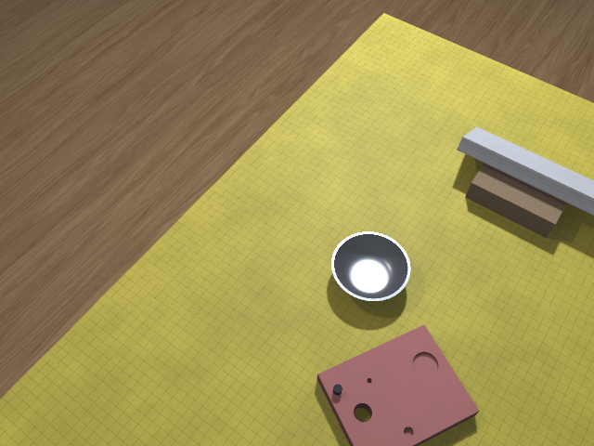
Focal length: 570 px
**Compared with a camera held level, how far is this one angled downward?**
about 57°

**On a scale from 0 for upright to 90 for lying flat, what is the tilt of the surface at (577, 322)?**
about 90°

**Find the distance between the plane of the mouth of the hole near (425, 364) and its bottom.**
about 0.003 m

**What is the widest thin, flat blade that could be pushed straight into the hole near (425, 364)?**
about 0.026 m

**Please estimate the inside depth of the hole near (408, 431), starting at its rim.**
about 0.004 m

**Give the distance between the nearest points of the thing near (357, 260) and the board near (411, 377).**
about 0.039 m

